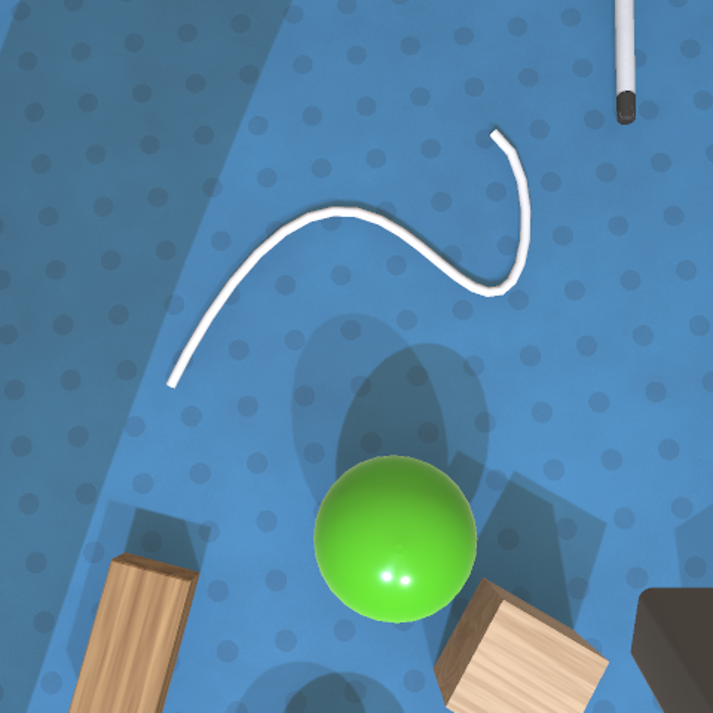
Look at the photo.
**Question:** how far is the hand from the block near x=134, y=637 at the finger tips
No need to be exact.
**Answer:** 20 centimetres

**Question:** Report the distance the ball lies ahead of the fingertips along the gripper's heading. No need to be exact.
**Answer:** 12 centimetres

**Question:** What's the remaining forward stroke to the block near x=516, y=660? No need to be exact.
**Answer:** 12 centimetres

